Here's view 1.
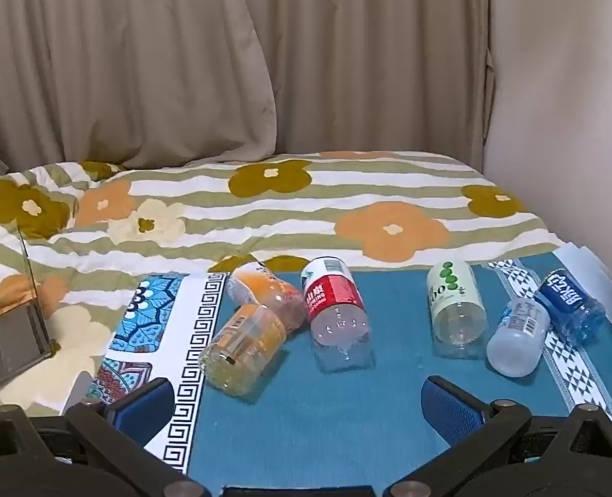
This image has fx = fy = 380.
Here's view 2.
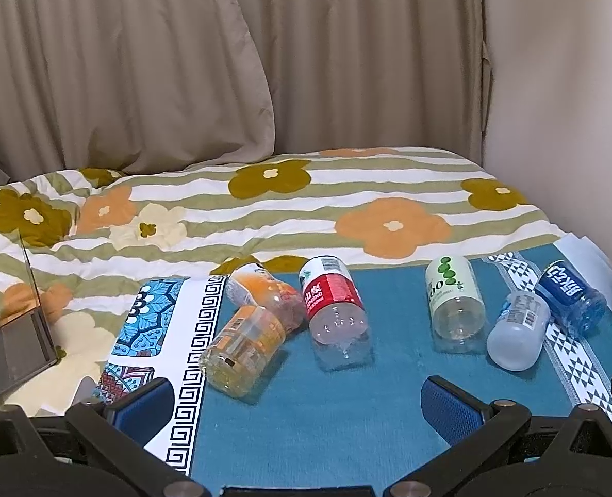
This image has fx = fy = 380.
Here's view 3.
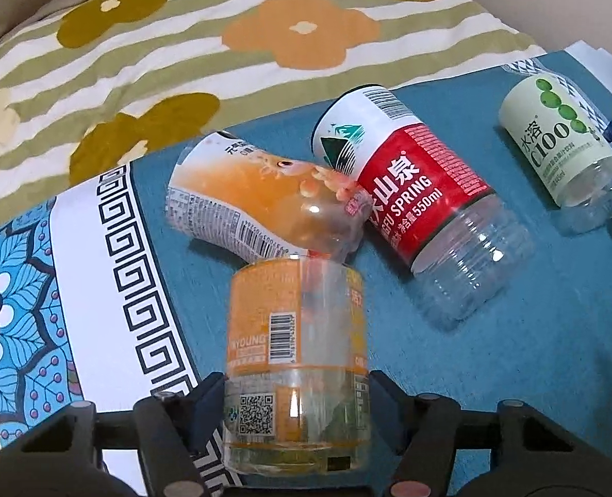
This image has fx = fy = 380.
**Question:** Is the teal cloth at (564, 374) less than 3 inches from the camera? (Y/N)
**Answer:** N

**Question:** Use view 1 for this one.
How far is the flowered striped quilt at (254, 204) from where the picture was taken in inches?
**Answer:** 43 inches

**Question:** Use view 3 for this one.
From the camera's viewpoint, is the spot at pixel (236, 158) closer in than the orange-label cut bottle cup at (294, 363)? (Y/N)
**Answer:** N

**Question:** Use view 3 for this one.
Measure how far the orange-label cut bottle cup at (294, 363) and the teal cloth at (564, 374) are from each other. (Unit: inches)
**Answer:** 7 inches

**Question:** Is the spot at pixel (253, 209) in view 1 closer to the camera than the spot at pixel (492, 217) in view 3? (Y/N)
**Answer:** N

